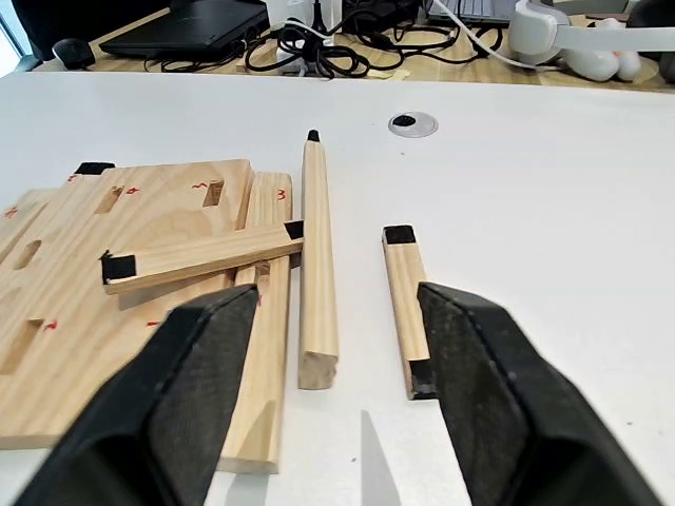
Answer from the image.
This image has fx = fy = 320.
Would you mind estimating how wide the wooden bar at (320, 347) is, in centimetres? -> 2.0 centimetres.
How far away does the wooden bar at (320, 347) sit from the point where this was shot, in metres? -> 0.168 metres.
